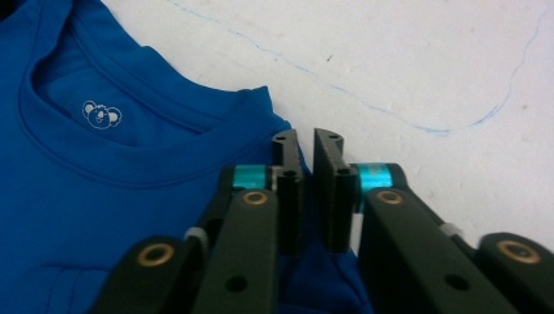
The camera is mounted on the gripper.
**Question:** The surface at (x=488, y=143): less than 91 millimetres from camera?
**Answer:** no

**Question:** The surface at (x=180, y=215): less than 190 millimetres from camera?
**Answer:** yes

**Question:** The surface at (x=15, y=174): less than 170 millimetres from camera?
**Answer:** yes

**Question:** The surface at (x=537, y=30): less than 61 millimetres from camera?
**Answer:** no

